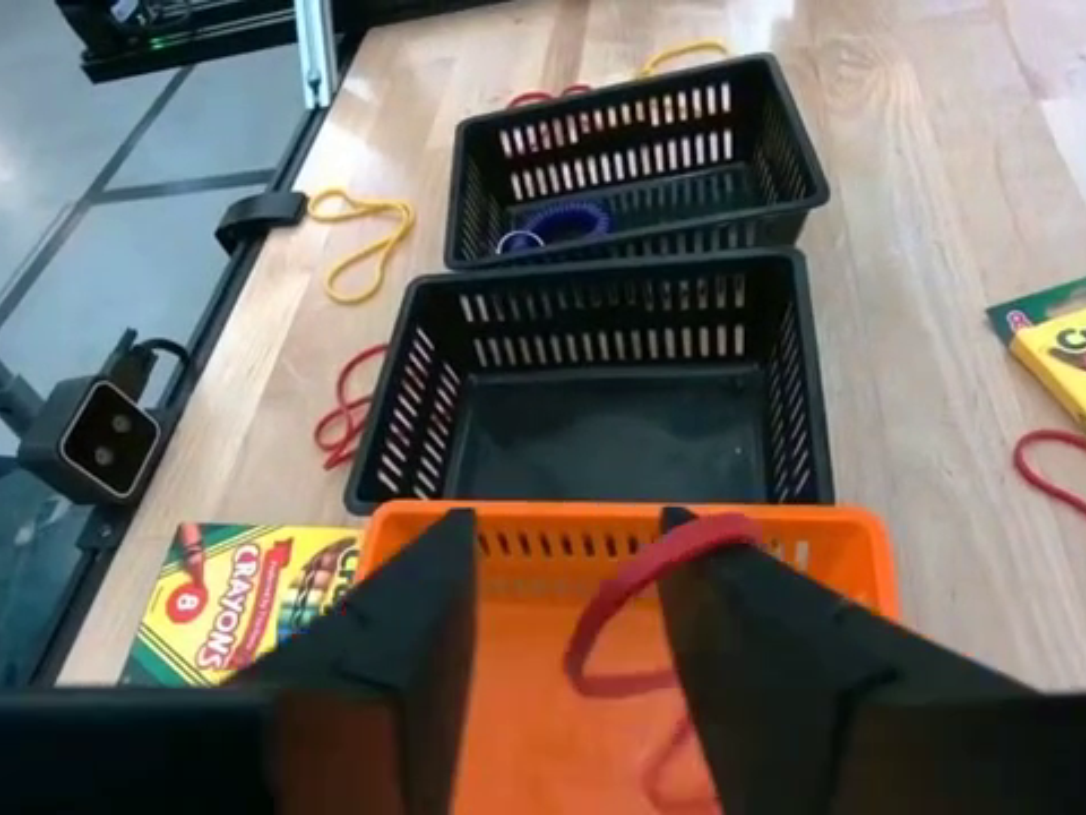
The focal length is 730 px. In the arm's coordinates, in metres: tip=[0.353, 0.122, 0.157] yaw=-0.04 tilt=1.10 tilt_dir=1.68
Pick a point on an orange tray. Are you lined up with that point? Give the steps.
Orange tray: pixel (559, 748)
Going straight down, the gripper lands at: (675, 791)
Offset right in the picture ~ -0.035 m
Offset up in the picture ~ 0.016 m
Picture right, in the arm's axes = (cos(yaw), sin(yaw)) = (cos(-0.04), sin(-0.04)) = (0.999, -0.040)
Picture up, in the arm's axes = (-sin(yaw), cos(yaw)) = (0.040, 0.999)
Move = offset right * picture right + offset up * picture up = -0.035 * (0.999, -0.040) + 0.016 * (0.040, 0.999) = (-0.034, 0.017) m
Goal = tip + move = (0.353, 0.122) + (-0.034, 0.017) = (0.319, 0.139) m
Distance to move = sqrt((-0.034)**2 + 0.017**2) = 0.038 m
Lined up (within 0.02 m)? 0.038 >= 0.02, so no
